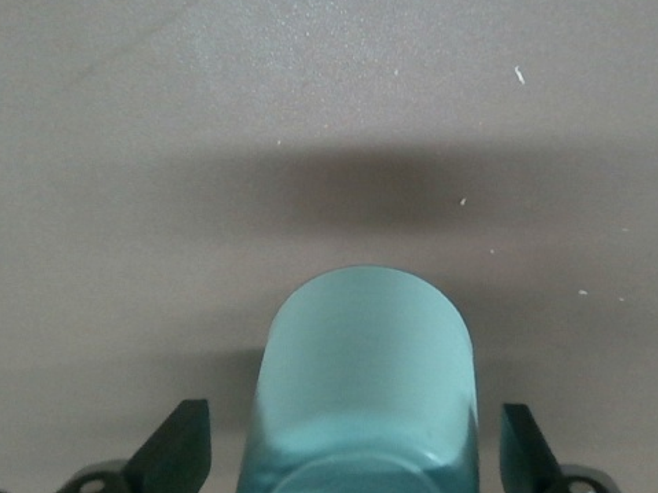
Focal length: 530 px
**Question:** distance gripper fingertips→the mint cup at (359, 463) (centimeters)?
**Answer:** 5.4

